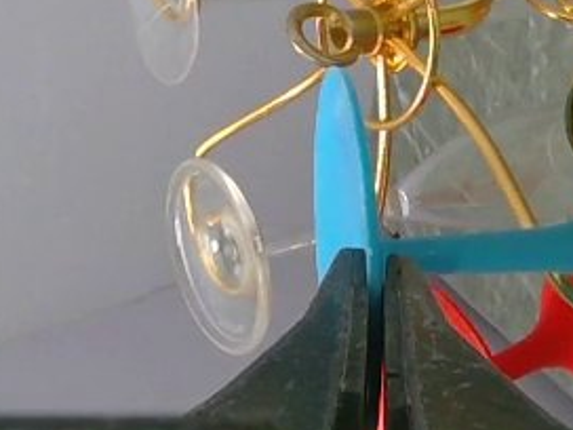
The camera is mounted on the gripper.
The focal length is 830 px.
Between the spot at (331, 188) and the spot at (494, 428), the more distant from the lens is the spot at (331, 188).
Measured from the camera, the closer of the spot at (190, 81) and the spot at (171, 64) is the spot at (171, 64).
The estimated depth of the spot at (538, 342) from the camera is 0.238 metres.
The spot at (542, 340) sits 0.238 metres from the camera.
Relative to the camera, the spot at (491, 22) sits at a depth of 0.624 metres.
